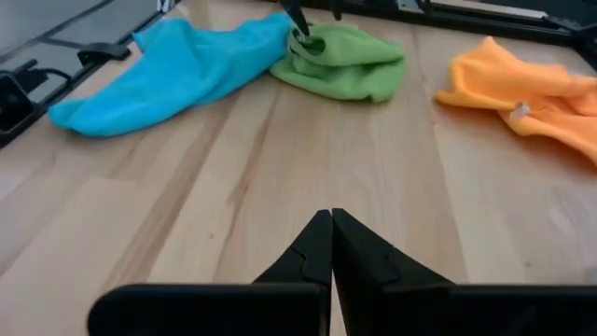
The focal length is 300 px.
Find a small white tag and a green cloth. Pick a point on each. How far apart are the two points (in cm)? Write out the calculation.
Small white tag: at (520, 111), depth ≈ 34.1 cm
Green cloth: at (345, 65), depth ≈ 35.8 cm
Gap across the image ≈ 20.6 cm
Depth gap = 35.8 − 34.1 = 1.7 cm
Straight-line distance = √(gap across the image² + depth gap²) = √(20.6² + 1.7²) = 20.7 cm
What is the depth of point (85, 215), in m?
0.238
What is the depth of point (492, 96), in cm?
35.5
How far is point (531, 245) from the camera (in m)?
0.255
